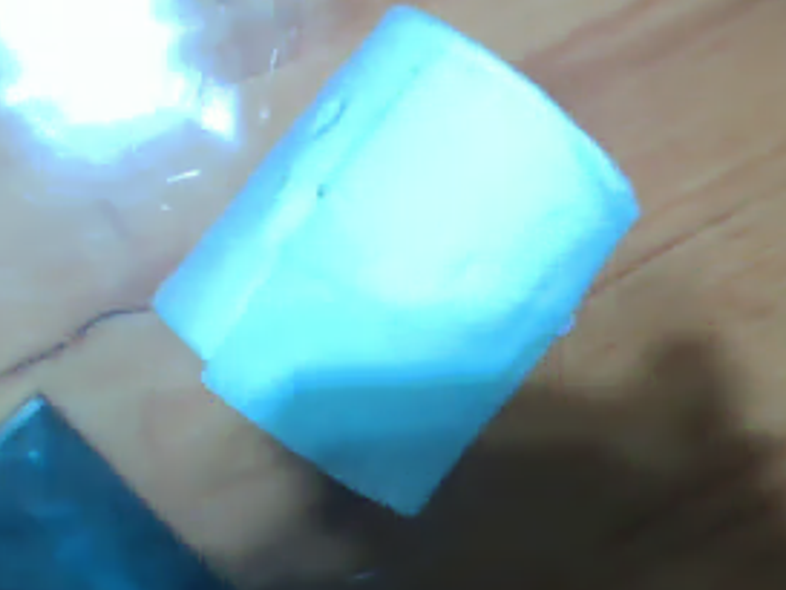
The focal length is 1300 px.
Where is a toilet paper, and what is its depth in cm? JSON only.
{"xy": [372, 295], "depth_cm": 32.4}
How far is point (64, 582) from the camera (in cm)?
41.7
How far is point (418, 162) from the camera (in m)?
0.322
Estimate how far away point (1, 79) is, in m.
0.398
